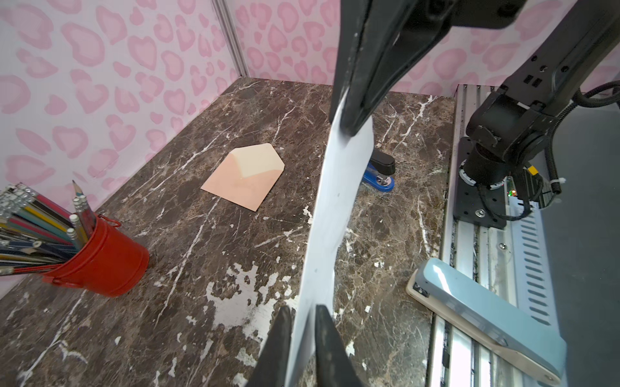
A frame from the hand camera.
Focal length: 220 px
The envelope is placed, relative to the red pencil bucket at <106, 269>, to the right in this shot.
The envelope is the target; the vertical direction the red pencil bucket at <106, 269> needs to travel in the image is up.
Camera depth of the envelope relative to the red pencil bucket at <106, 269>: farther.
